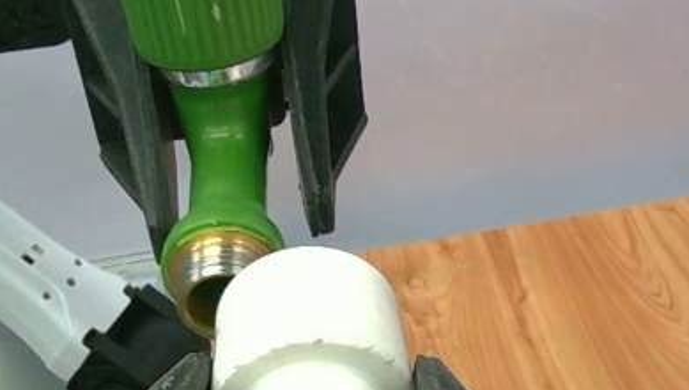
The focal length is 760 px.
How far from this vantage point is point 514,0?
2.354 ft

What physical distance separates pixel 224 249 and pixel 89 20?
0.255ft

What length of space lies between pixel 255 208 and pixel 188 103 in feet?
0.108

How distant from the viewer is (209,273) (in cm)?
15.5

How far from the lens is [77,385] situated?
1.569ft

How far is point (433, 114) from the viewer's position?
768mm

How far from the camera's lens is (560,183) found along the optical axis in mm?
813

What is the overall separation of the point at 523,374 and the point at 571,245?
181 millimetres

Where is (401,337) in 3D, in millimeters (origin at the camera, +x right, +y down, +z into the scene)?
(10, 26, 137)

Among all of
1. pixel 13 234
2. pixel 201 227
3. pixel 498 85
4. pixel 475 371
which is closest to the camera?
pixel 201 227

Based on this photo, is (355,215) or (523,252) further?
(355,215)

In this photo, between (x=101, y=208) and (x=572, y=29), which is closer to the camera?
(x=572, y=29)

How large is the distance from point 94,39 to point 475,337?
50.5cm

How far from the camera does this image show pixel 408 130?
0.775m

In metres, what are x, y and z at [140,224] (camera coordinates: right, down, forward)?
(-0.217, 0.033, 0.815)

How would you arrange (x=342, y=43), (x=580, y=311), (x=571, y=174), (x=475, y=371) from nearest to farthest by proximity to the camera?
1. (x=342, y=43)
2. (x=475, y=371)
3. (x=580, y=311)
4. (x=571, y=174)

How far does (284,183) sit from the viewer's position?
0.807 meters

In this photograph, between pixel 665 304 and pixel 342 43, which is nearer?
pixel 342 43

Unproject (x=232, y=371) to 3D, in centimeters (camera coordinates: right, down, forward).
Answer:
(-1.8, 2.9, 12.4)

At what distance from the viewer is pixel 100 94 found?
8.79 inches

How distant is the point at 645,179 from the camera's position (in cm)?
81.8

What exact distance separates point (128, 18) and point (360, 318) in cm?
9.9

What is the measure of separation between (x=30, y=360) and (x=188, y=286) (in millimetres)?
626
